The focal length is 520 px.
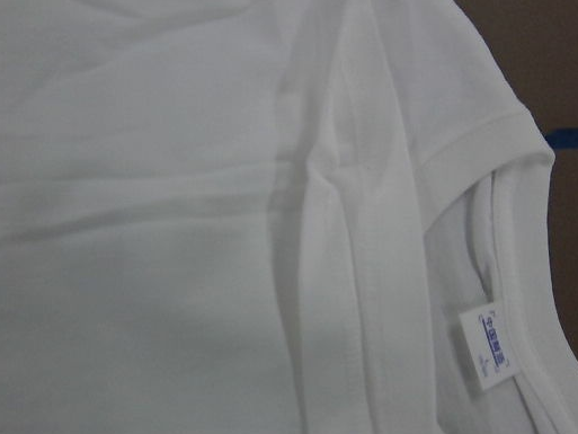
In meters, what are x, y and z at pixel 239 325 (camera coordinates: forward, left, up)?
(0.201, 0.019, -0.042)

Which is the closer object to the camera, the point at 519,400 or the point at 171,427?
the point at 171,427

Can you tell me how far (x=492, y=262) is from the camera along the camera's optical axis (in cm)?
22.4

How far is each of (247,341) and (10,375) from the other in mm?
84

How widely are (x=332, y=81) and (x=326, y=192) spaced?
0.176 feet

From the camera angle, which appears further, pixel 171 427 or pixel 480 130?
pixel 480 130

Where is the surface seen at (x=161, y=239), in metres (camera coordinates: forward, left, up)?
(0.202, 0.049, -0.009)

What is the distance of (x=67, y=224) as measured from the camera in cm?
20.0

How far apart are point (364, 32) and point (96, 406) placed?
0.635 ft

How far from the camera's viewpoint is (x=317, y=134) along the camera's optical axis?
0.225m

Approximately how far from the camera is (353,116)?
23.0 cm

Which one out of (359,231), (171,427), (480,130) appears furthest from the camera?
(480,130)

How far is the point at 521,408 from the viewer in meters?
0.214

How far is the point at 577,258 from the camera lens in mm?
234

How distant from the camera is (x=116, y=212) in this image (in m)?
0.204

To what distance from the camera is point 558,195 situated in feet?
0.783

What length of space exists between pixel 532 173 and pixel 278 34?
131 mm

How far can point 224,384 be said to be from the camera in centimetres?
19.7

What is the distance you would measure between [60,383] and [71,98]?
4.39 inches

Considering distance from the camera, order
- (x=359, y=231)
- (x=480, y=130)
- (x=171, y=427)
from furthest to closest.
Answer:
(x=480, y=130) → (x=359, y=231) → (x=171, y=427)

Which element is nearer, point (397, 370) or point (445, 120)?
point (397, 370)

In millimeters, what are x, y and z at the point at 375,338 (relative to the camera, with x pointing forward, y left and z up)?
(208, -35, -49)

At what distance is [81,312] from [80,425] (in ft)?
0.130
